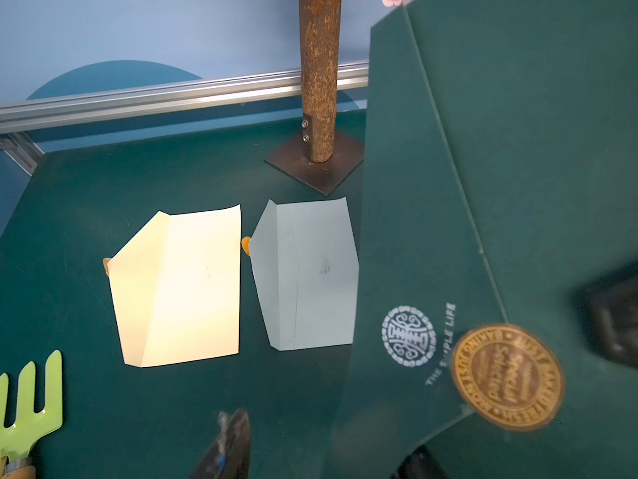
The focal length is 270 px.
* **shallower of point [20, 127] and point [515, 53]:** point [515, 53]
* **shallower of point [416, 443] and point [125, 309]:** point [416, 443]
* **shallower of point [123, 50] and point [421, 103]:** point [421, 103]
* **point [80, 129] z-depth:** 486 millimetres
